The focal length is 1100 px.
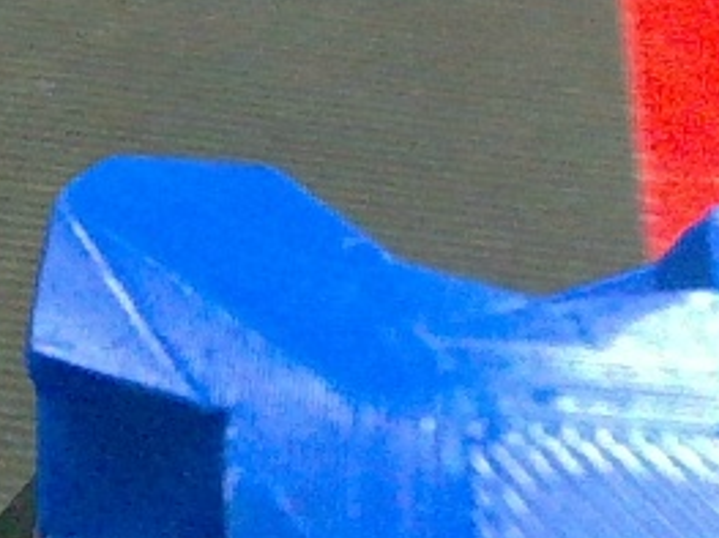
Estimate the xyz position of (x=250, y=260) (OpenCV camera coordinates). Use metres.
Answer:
(-0.007, -0.001, 0.066)

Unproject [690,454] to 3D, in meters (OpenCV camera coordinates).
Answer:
(0.017, 0.010, 0.062)

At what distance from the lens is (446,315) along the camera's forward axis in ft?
0.21

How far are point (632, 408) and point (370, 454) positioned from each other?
0.049ft

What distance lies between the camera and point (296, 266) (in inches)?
2.64

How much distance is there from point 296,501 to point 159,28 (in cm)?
19.5

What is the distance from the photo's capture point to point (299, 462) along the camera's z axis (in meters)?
0.06

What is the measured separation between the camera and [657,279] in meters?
0.07

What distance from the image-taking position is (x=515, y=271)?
0.22 metres

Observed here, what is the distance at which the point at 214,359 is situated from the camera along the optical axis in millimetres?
60

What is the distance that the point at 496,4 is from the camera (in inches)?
10.01

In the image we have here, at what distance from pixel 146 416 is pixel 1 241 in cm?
15.2

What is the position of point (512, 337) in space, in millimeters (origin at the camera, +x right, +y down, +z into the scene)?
(8, 4, 64)

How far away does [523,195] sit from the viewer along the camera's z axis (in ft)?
0.75

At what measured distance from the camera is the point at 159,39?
0.23 m

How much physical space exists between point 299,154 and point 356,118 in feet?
0.05

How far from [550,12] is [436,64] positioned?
0.108 feet

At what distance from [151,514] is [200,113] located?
6.52 inches
